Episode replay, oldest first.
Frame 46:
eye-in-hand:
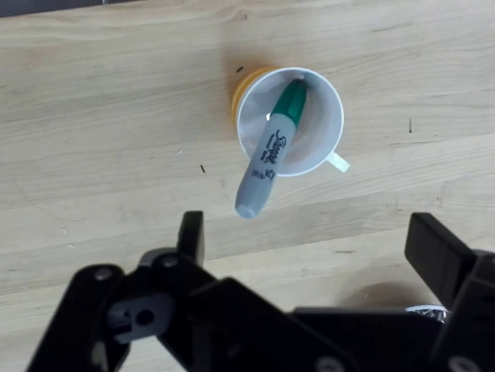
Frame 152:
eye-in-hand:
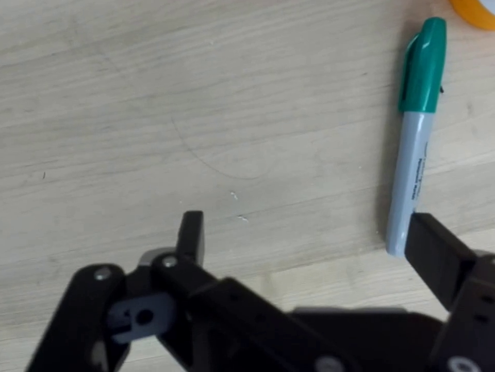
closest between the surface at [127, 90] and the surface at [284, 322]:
The surface at [284, 322]
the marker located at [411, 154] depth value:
22.7 cm
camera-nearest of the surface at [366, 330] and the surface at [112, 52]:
The surface at [366, 330]
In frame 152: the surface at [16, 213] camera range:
24.0 cm
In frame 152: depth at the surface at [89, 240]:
24.4 cm
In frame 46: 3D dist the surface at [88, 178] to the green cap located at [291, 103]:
18.9 cm
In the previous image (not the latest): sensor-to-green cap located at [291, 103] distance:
28.3 cm
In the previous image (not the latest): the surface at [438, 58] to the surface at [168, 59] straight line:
23.4 cm
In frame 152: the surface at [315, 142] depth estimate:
23.6 cm
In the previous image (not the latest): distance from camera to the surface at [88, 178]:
33.2 cm
